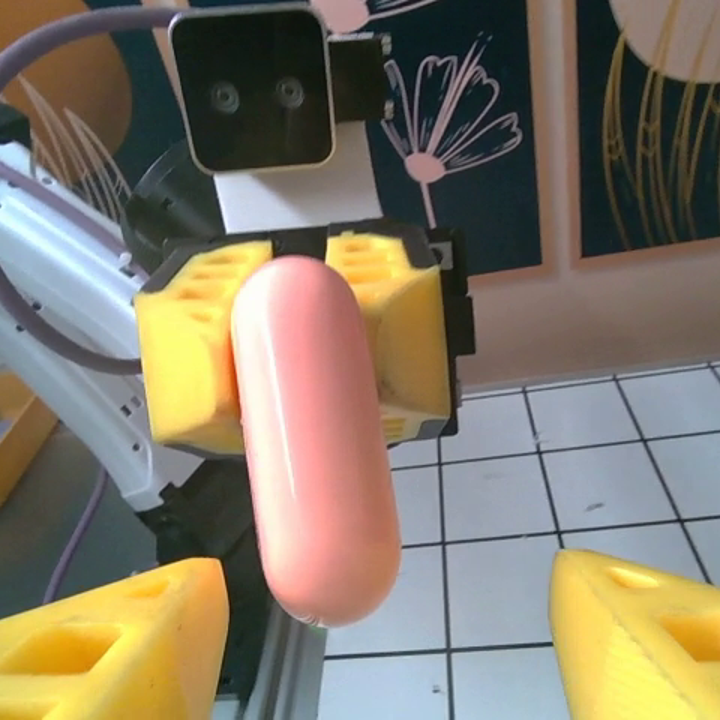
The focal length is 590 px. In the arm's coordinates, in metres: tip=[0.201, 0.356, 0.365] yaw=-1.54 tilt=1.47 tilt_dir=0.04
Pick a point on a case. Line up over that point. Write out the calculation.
Case: pixel (317, 450)
Going straight down, the gripper lands at: (384, 584)
Error right in the image ≈ -0.006 m
Error up in the image ≈ 0.004 m
Image right, in the arm's axes = (cos(yaw), sin(yaw)) = (cos(-1.54), sin(-1.54)) = (0.031, -1.000)
Image up, in the arm's axes = (-sin(yaw), cos(yaw)) = (1.000, 0.031)
Move = error right × image right + error up × image up = -0.006 × (0.031, -1.000) + 0.004 × (1.000, 0.031) = (0.004, 0.006) m
Goal = tip + move = (0.201, 0.356) + (0.004, 0.006) = (0.205, 0.362) m
Distance to move = √(0.004² + 0.006²) = 0.007 m
Lined up before moving (within 0.02 m)? 0.007 < 0.02, so yes
